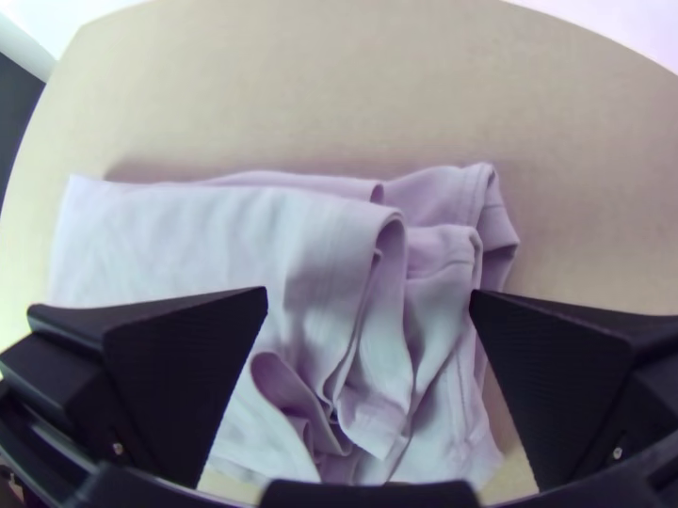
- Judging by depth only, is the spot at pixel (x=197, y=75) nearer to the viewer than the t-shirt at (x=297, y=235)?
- no
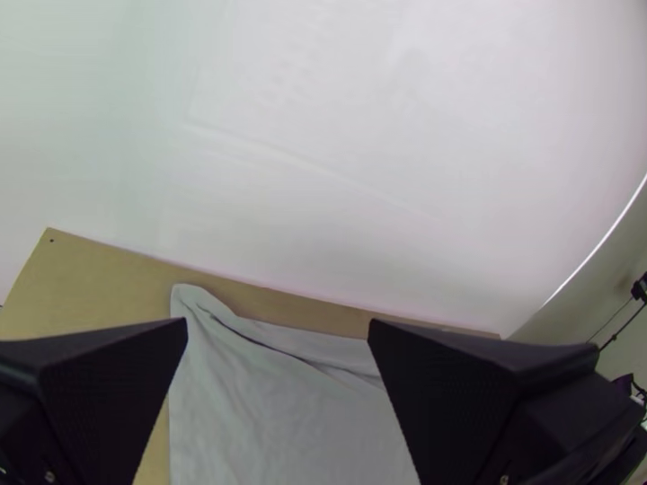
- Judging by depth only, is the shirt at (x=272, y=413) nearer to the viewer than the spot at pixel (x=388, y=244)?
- yes
